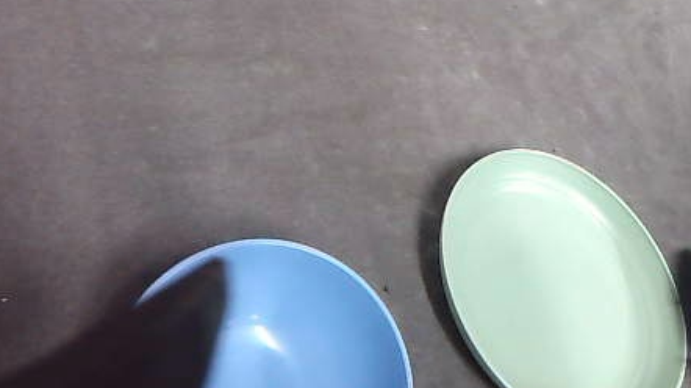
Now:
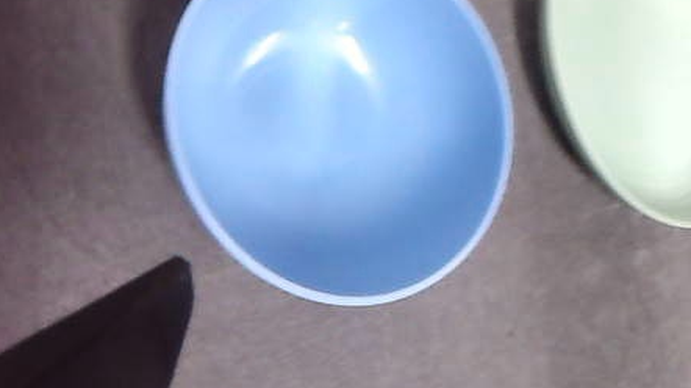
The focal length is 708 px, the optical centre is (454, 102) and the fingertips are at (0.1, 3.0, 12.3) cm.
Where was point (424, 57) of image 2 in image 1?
[332, 330]
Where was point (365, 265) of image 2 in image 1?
out of view
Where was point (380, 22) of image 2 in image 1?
[291, 310]
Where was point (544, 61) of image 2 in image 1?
[453, 313]
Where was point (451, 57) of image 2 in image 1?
[355, 328]
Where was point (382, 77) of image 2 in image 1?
[298, 355]
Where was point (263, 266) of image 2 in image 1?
out of view
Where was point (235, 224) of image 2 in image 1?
out of view
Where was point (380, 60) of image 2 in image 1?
[294, 342]
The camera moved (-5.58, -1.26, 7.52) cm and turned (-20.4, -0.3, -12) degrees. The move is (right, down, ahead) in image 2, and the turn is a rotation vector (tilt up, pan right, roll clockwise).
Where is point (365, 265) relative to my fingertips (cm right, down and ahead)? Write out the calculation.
In image 1: out of view, so can't triangulate
Depth by eye ≈ 27.0 cm
Right of the camera = (x − centre x) × depth / focal length = (365 − 454) × 27.0 / 708 = -3.4 cm
Down from the camera = (y − centre y) × depth / focal length = (265 − 102) × 27.0 / 708 = 6.2 cm
Offset = (right, down, depth) − fingertips = (-3.4, 6.2, 27.0) − (0.1, 3.0, 12.3) = (-3.5, 3.2, 14.7) cm
Would the fingertips close on that exact spot? no
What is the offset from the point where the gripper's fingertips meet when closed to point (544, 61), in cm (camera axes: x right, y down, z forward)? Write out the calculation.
In image 1: (453, 313)
Lens distortion: small
Without the rotation = (453, 313) rotated by (20.4, 0.3, 12) degrees = (440, 52)
Shift in x = 440 − 544 = -104 px
Pixels from centre = 440 − 454 = -14 px
Depth = (focal length × move right − pixels from centre × move ahead) / shift = (708 × (-5.58) − (-14) × 7.52) / (-104) = (-3950.64 − (-105.28)) / (-104) = -3845.36 / (-104) = 37.0 cm
Right of the camera = (x − centre x) × depth / focal length = (544 − 454) × 37.0 / 708 = 4.7 cm
Down from the camera = (y − centre y) × depth / focal length = (61 − 102) × 37.0 / 708 = -2.1 cm
Offset = (right, down, depth) − fingertips = (4.7, -2.1, 37.0) − (0.1, 3.0, 12.3) = (4.6, -5.1, 24.7) cm
Would the fingertips close on that exact spot? no
